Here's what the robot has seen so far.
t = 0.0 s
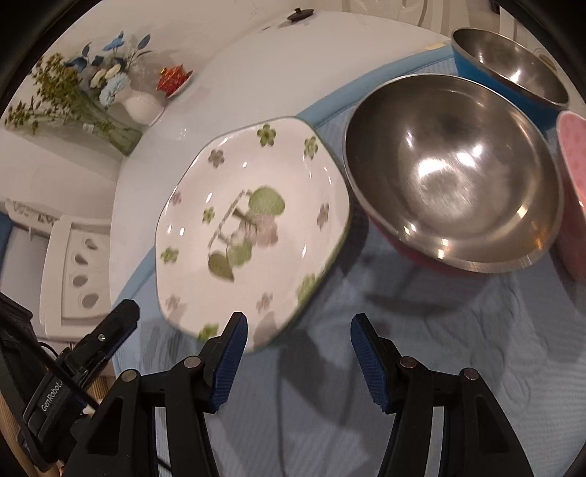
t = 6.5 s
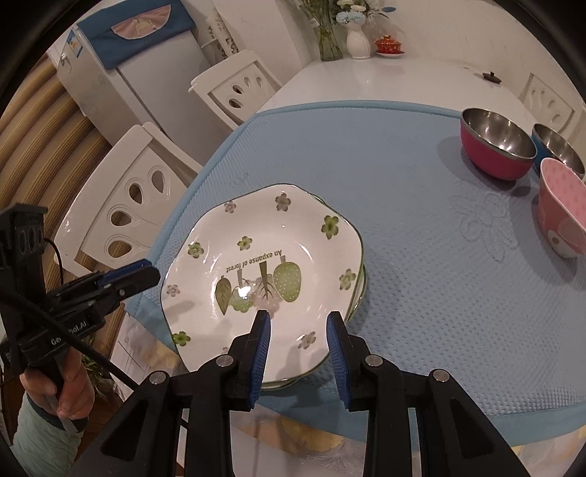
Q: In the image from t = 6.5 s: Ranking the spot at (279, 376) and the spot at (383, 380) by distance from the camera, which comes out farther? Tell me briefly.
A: I'd go with the spot at (279, 376).
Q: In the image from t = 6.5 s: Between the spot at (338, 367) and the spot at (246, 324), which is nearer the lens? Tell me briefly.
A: Going with the spot at (338, 367).
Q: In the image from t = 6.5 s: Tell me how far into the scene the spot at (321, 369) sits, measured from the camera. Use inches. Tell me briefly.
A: 6.4 inches from the camera.
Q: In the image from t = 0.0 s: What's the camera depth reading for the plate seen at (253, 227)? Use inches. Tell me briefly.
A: Estimated at 7.0 inches.
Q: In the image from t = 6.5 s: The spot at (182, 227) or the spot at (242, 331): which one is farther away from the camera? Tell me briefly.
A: The spot at (182, 227) is the farther one.
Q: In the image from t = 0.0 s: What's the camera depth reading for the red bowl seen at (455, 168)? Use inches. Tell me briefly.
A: The camera is 3.9 inches from the red bowl seen at (455, 168).
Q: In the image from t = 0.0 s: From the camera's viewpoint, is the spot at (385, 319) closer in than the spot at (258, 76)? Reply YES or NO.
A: YES.
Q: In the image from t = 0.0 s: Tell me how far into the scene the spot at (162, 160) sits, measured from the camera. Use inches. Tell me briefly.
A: The camera is 13.1 inches from the spot at (162, 160).
